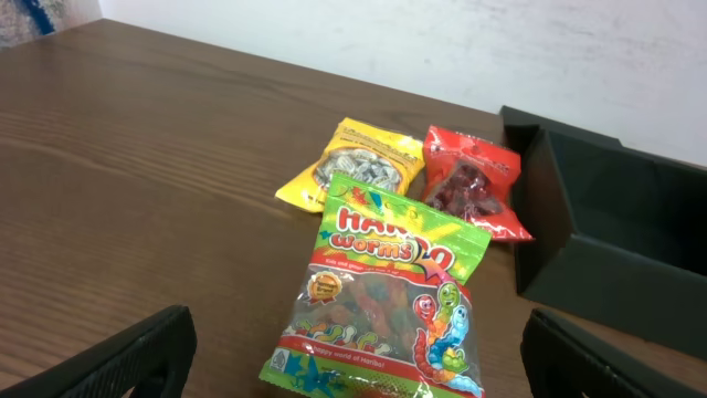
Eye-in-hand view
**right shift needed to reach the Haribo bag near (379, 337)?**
yes

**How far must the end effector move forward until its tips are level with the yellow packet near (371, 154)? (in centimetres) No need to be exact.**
Roughly 28 centimetres ahead of the tips.

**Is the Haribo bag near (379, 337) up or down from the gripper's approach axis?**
To aim directly at the Haribo bag near (379, 337), the end effector must shift, in its own frame, down.

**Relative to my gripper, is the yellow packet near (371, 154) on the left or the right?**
Easy: right.

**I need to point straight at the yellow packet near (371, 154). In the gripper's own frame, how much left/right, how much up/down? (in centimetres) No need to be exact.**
Move the gripper 2 centimetres to the right and 5 centimetres down.

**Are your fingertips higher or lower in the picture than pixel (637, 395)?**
In the picture, the fingertips appear higher than pixel (637, 395).

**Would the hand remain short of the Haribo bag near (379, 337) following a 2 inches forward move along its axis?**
yes

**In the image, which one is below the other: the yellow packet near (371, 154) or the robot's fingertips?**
In the image, the robot's fingertips are below the yellow packet near (371, 154).

